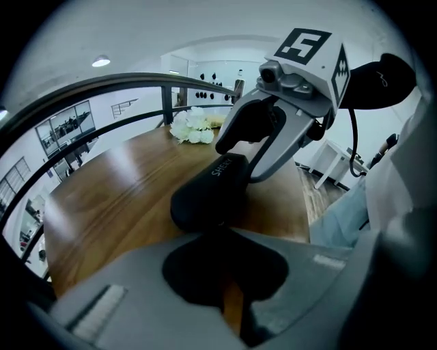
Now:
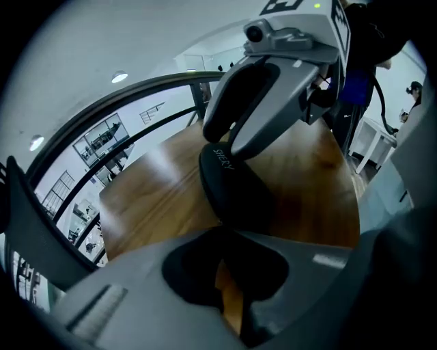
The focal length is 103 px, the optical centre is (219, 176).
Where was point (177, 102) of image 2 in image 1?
[149, 102]
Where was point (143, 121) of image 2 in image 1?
[112, 114]
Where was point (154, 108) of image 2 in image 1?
[127, 103]
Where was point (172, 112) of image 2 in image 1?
[143, 111]
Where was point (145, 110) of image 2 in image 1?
[118, 103]
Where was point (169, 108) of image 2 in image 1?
[141, 106]
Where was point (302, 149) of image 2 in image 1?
hidden
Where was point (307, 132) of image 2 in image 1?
hidden
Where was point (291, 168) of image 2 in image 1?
hidden
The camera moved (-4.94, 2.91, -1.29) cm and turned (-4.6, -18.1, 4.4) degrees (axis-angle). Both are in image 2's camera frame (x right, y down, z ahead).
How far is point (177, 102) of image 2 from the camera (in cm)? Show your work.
Same point in image 1: (149, 102)
Lens distortion: too large to triangulate
Depth ≈ 176.2 cm
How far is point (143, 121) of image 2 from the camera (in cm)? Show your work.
Same point in image 1: (112, 114)
Lens distortion: too large to triangulate
Depth ≈ 394.2 cm
